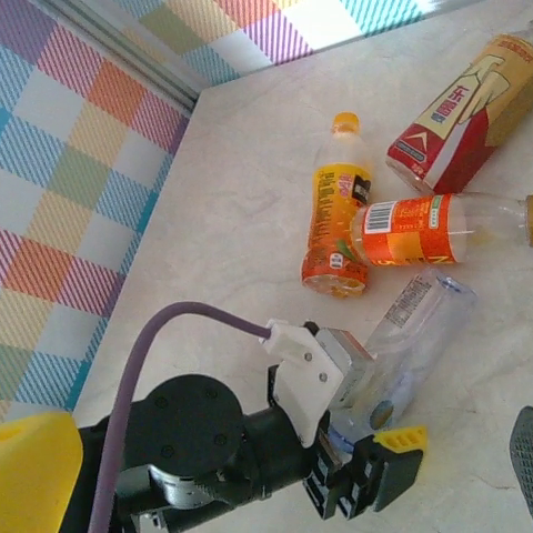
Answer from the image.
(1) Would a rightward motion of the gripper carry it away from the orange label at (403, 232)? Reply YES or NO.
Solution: NO
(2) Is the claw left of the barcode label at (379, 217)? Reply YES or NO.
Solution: YES
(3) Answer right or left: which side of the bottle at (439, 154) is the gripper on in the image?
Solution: left
